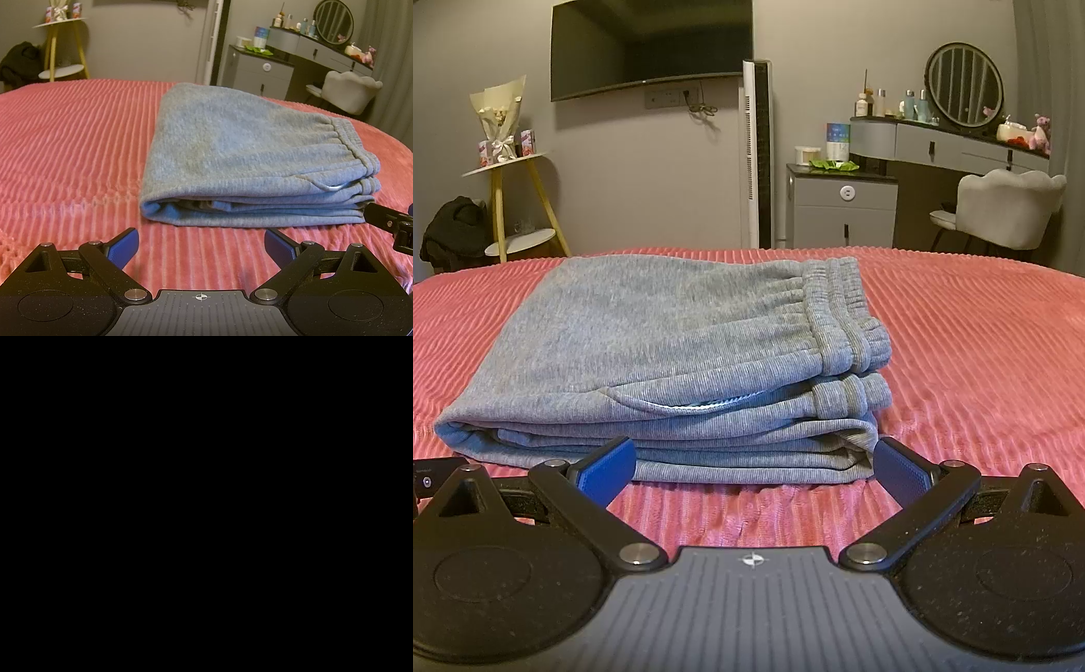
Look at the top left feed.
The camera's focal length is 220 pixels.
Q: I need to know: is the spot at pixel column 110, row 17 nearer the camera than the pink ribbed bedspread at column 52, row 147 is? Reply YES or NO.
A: NO
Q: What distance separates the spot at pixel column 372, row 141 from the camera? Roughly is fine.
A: roughly 58 centimeters
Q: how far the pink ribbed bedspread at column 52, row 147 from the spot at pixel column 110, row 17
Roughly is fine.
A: roughly 184 centimeters
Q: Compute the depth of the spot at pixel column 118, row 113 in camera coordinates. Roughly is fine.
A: roughly 43 centimeters
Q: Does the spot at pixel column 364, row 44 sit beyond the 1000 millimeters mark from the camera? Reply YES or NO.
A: YES
